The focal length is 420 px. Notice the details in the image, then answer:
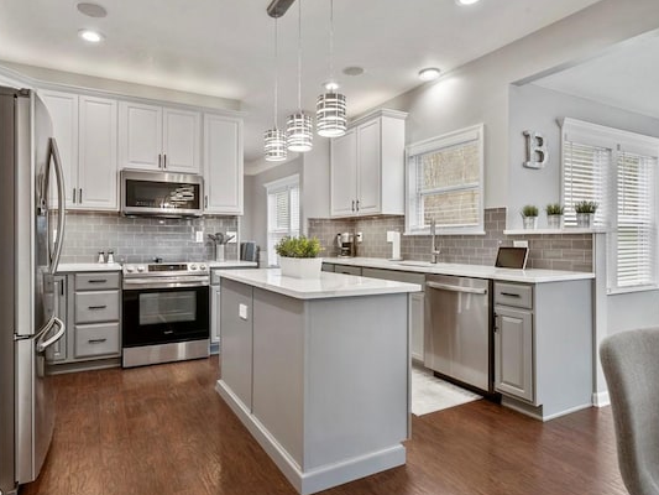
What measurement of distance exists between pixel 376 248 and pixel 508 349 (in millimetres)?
2564

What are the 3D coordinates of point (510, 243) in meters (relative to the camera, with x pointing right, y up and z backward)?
(1.57, 0.04, -3.76)

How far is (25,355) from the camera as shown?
73.3 inches

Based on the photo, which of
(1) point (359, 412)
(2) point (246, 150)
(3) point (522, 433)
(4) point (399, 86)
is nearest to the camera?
(1) point (359, 412)

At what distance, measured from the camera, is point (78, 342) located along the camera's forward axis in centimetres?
362

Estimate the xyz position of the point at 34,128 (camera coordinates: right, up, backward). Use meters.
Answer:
(-1.36, 0.55, -1.85)

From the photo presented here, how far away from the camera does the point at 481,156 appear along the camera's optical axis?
3.97 metres

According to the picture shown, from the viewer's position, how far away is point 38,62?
3.87 meters

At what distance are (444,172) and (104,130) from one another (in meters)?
3.49

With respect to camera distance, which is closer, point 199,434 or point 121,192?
point 199,434

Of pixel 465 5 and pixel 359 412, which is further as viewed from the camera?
pixel 465 5

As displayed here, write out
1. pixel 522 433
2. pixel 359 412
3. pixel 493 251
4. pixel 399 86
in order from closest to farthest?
pixel 359 412
pixel 522 433
pixel 493 251
pixel 399 86

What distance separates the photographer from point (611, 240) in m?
4.70

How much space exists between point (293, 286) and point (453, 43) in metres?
2.82

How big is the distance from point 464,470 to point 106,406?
2366 mm

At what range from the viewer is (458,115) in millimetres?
4234

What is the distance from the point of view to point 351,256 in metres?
5.62

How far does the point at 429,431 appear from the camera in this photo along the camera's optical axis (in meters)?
2.65

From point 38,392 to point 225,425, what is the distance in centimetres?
109

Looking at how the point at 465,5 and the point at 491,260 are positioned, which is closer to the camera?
the point at 465,5

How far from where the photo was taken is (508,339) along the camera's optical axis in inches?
117

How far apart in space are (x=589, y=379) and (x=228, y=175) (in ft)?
12.5

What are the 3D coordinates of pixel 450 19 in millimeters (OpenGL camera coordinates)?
(935, 1773, -3298)
